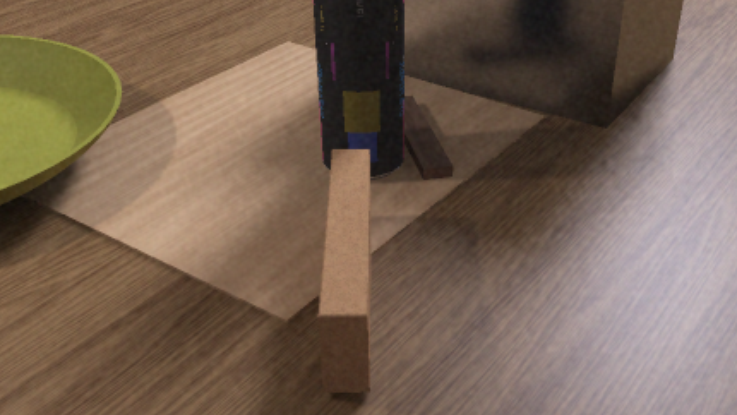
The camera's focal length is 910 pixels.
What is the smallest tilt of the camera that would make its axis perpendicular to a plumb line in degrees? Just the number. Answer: 32
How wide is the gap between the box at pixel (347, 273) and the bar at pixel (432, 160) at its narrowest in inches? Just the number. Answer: 2.1
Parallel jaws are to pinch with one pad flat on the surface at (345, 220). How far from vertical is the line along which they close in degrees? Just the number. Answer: 0
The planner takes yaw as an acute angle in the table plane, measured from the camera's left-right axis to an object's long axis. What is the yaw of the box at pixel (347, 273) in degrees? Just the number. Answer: 90
